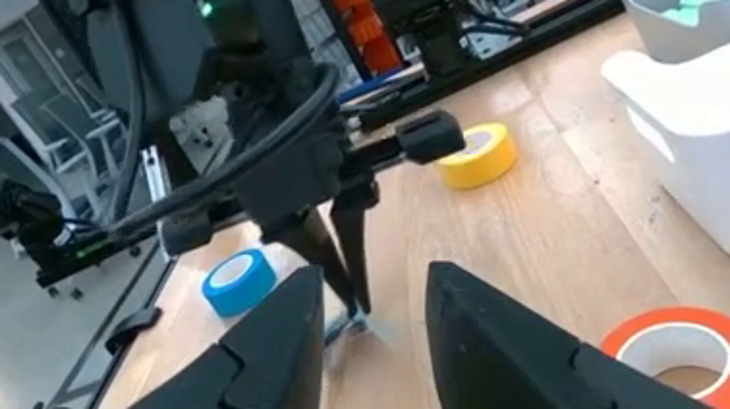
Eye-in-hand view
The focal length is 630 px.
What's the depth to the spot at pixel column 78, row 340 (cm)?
About 282 cm.
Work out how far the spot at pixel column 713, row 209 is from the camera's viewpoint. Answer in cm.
About 31 cm.
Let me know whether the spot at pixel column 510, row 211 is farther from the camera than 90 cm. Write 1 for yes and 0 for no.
0
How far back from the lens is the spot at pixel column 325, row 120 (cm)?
About 31 cm.
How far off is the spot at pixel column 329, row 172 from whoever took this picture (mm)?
About 303 mm.
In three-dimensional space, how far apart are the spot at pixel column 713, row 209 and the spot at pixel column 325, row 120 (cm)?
About 19 cm.
